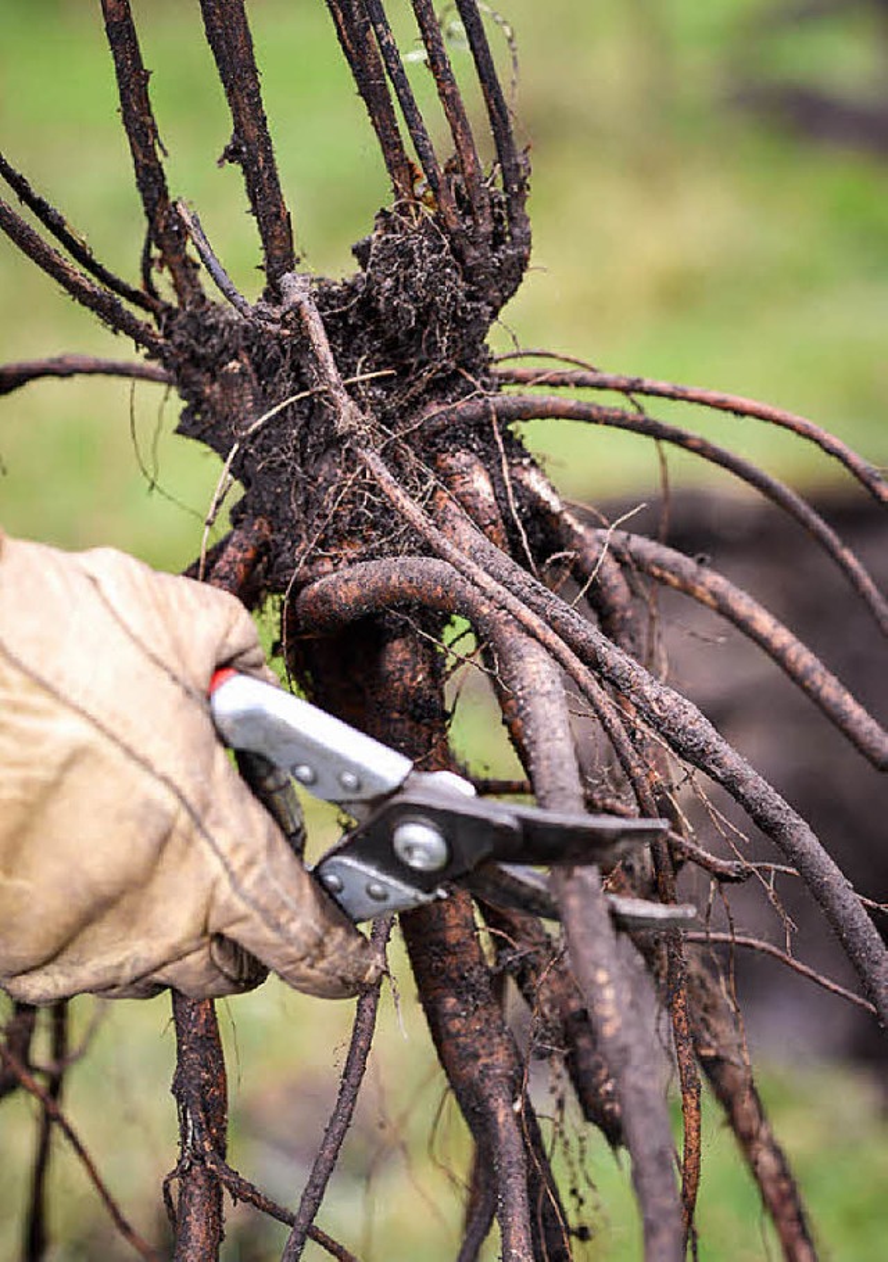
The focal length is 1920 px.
distance camera to the pruning shears - 50.0 centimeters
